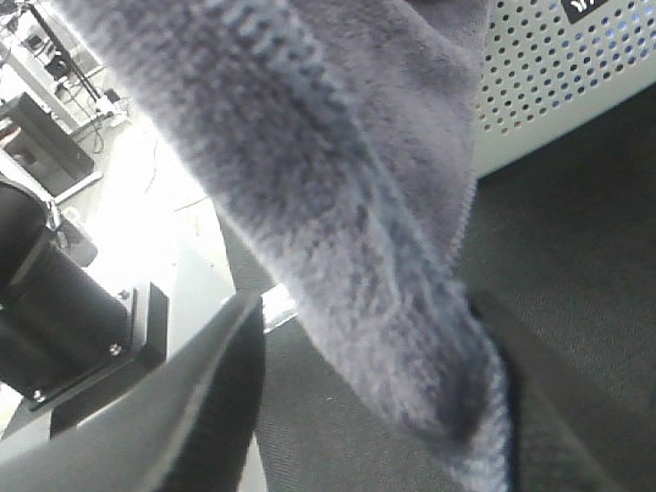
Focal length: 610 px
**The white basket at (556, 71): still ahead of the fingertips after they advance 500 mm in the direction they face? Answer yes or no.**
No.

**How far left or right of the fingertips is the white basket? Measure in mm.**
142 to the right

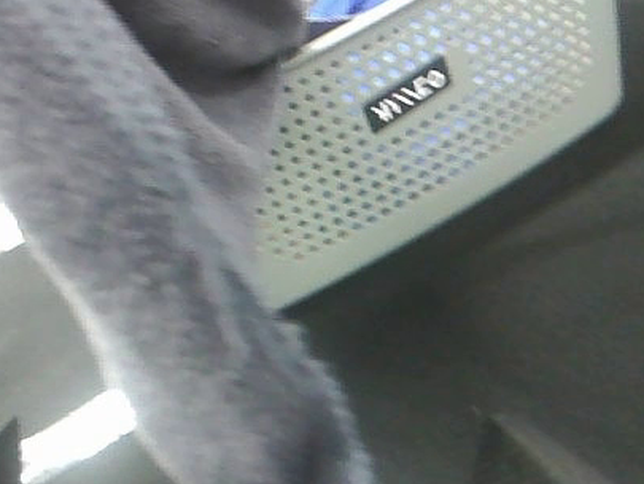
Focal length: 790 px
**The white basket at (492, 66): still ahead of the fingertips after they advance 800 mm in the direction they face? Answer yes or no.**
No.

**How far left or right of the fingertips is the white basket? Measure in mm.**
155 to the right

